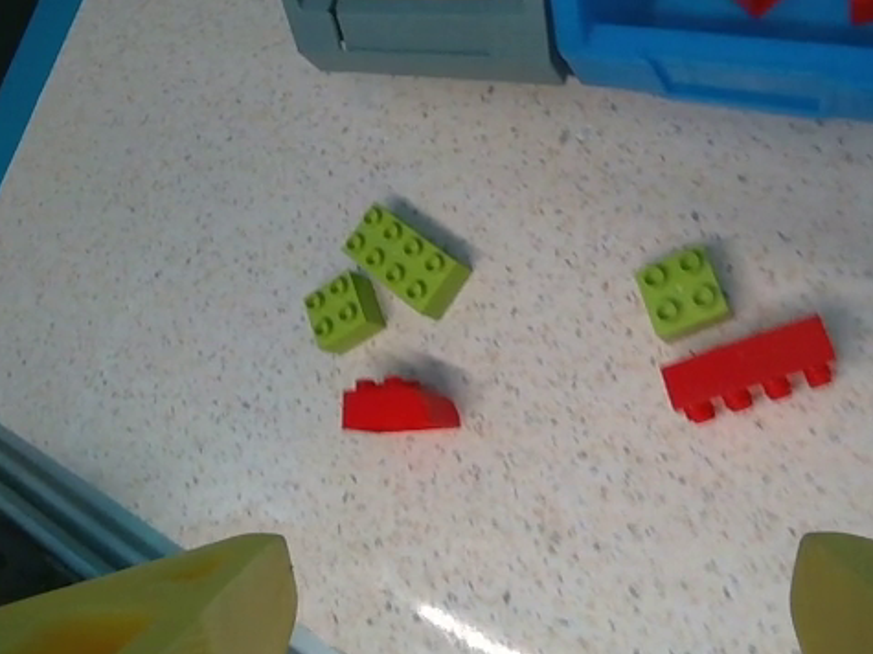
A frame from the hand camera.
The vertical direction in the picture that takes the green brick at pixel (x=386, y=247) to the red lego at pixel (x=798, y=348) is down.
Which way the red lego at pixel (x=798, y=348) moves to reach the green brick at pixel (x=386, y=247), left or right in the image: left.
